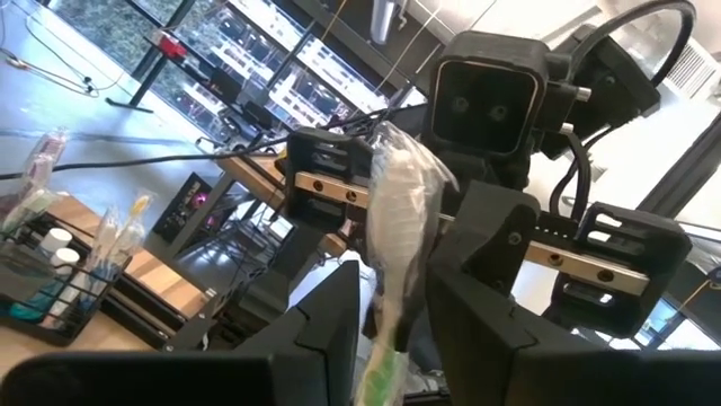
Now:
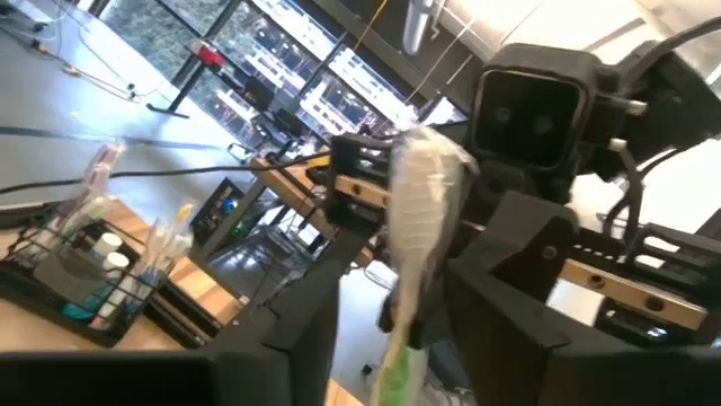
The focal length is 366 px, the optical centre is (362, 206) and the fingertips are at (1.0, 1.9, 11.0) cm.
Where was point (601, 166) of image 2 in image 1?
[546, 145]
